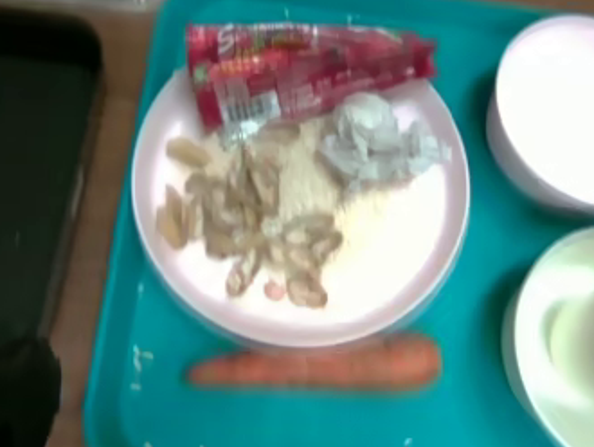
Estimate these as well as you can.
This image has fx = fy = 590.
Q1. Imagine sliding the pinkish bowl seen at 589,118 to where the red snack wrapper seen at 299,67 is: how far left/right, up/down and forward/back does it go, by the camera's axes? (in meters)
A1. Left by 0.185 m / up by 0.024 m / back by 0.058 m.

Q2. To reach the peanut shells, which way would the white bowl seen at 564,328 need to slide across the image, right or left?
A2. Left.

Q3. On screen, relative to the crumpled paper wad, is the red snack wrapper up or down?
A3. Up.

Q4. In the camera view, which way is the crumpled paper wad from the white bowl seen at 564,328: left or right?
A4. Left.

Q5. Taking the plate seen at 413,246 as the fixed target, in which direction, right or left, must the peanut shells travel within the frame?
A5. Right.

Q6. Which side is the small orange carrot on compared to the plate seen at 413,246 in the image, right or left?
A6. Left.

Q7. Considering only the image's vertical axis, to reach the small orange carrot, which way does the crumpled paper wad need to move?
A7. Down.

